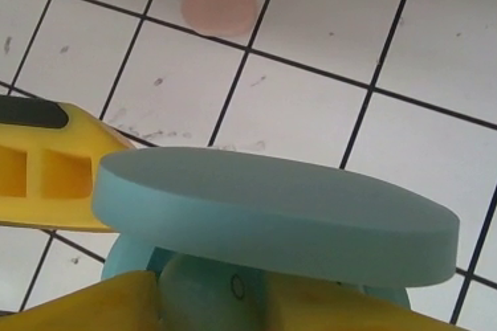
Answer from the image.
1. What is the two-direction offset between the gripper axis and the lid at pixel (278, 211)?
right: 0.009 m / up: 0.025 m
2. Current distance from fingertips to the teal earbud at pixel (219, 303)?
0.009 m
